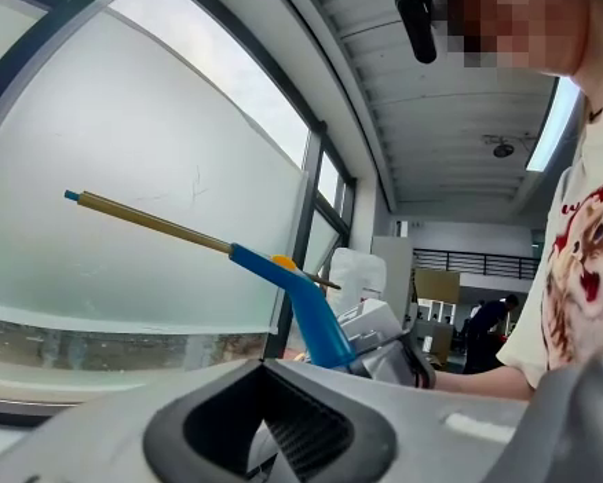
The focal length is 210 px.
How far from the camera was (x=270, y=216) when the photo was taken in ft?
4.066

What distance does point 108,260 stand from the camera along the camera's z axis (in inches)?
20.23

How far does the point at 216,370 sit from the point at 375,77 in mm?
2076

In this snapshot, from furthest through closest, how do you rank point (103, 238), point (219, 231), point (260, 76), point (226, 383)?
point (260, 76) > point (219, 231) > point (103, 238) > point (226, 383)

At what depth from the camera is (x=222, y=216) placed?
0.933 m

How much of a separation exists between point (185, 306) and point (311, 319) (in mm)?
845

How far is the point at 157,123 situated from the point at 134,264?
0.562 metres

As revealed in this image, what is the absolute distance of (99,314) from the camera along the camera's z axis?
48.3cm

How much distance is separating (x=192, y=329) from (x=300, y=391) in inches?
37.83

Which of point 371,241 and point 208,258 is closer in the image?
point 208,258

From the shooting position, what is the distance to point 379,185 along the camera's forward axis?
237.6cm

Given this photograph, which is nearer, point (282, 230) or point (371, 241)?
point (282, 230)

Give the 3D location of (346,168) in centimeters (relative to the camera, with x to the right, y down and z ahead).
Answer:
(49.5, -78.6, 223.2)

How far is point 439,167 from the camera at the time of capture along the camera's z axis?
2209 millimetres

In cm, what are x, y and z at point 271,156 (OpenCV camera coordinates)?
(-16.5, -51.9, 120.6)

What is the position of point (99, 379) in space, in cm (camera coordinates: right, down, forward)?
(-81.6, 58.1, 49.9)

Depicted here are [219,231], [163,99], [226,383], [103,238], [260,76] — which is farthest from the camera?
[260,76]

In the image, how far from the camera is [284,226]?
136.0cm

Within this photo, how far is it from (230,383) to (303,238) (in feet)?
4.549

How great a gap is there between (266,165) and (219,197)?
0.394 m

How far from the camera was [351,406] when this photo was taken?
0.063m

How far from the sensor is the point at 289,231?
142.3 cm

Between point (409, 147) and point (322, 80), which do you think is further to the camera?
point (409, 147)
